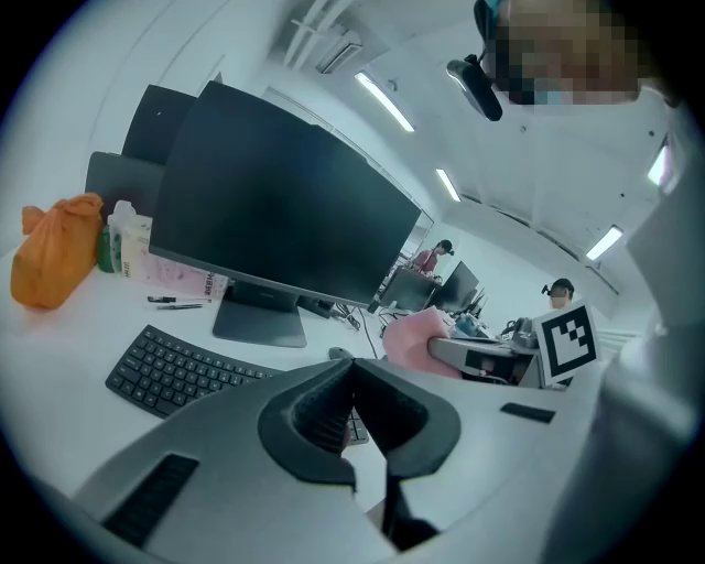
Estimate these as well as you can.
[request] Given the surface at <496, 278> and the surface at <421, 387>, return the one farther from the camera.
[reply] the surface at <496, 278>
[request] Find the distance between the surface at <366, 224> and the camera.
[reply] ~0.36m
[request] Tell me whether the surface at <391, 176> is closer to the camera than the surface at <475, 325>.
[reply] nope
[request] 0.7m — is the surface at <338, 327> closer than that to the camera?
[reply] yep
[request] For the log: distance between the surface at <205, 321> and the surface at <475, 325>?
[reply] ~0.69m
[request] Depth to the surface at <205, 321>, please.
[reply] ~0.28m
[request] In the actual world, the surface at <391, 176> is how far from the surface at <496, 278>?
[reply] ~3.54m
